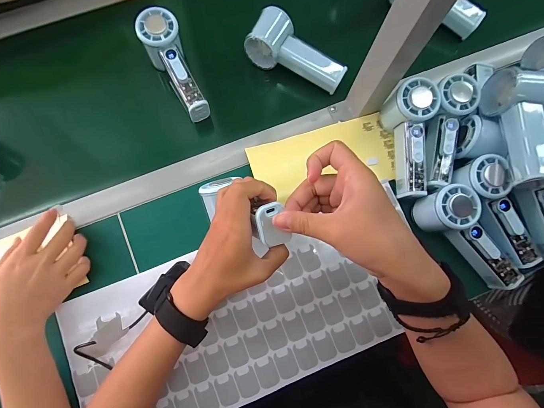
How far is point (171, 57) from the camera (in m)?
0.390
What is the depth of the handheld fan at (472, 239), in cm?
36.0
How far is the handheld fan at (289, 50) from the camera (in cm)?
41.0
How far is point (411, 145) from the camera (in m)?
0.362
